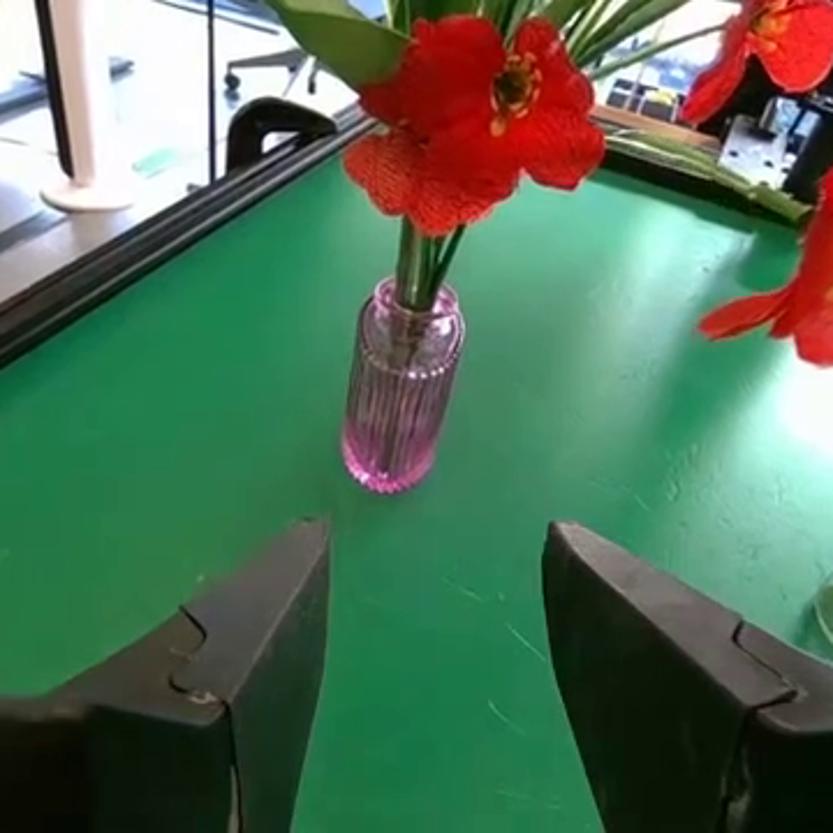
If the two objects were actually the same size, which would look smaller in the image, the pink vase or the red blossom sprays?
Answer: the pink vase
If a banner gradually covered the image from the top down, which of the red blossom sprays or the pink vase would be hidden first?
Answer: the red blossom sprays
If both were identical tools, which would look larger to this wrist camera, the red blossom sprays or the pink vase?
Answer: the red blossom sprays
